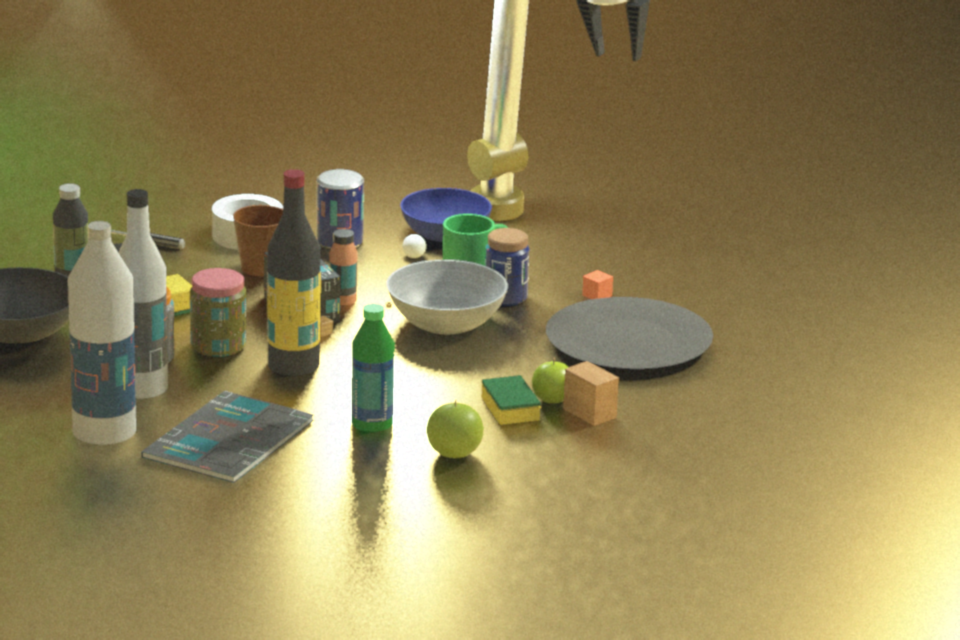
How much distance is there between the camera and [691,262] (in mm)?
5226

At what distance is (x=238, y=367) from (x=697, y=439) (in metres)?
0.685

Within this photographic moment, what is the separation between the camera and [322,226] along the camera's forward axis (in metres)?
5.224

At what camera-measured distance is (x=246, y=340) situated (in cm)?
492.8

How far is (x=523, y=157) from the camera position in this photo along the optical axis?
533.9 centimetres

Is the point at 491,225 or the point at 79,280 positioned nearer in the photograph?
the point at 79,280

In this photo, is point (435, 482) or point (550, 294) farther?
point (550, 294)

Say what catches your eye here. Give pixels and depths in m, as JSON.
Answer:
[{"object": "bottle", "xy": [293, 286], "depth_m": 4.766}, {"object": "cup", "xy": [255, 235], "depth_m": 5.098}]

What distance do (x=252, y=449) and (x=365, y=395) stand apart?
0.588 ft

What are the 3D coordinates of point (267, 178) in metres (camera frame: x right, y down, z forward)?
(-0.350, -0.233, 5.492)

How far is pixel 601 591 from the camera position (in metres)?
4.277

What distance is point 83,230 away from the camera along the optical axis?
508.7 cm

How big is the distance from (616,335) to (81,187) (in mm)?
1004

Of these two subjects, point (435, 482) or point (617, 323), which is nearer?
point (435, 482)

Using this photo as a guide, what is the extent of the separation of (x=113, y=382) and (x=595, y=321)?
80.5 centimetres

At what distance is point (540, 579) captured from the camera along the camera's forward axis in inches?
169.36

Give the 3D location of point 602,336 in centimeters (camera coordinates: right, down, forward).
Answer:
(18.2, 2.5, 496.2)

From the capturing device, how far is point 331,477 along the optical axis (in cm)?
454.2
